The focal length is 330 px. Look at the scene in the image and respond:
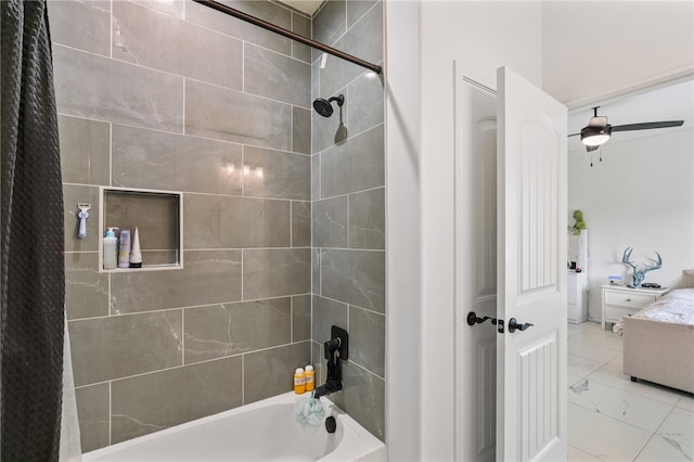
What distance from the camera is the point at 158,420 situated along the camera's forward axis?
1.58m

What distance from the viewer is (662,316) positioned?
3.12 m

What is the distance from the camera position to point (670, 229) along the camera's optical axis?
4.64m

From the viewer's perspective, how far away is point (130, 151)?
4.94 ft

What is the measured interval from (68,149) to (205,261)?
2.41 feet

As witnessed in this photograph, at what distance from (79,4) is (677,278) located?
22.2 ft

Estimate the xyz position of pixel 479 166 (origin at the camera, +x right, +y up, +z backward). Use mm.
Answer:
(624, 303, -1546)

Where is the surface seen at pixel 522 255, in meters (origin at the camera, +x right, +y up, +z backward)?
(0.76, -0.11, -1.44)

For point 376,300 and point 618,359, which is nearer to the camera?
point 376,300

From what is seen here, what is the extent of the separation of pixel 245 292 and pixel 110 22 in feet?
4.60

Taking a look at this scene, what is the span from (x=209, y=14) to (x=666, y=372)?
4415mm

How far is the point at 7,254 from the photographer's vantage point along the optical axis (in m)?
0.46

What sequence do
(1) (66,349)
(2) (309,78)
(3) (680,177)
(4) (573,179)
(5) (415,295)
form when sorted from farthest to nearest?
1. (4) (573,179)
2. (3) (680,177)
3. (2) (309,78)
4. (5) (415,295)
5. (1) (66,349)

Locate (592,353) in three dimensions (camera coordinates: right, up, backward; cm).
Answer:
(290, -144, -388)

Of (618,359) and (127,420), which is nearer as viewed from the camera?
(127,420)

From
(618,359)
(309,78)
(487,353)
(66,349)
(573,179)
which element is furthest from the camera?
(573,179)

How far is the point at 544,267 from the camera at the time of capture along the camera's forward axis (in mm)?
1601

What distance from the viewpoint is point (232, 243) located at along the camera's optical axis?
176 cm

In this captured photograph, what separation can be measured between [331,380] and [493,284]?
0.97 metres

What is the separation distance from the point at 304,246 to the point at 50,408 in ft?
4.86

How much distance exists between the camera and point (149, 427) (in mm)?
1555

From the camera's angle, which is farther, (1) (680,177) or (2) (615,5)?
(1) (680,177)

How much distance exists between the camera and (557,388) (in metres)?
1.73
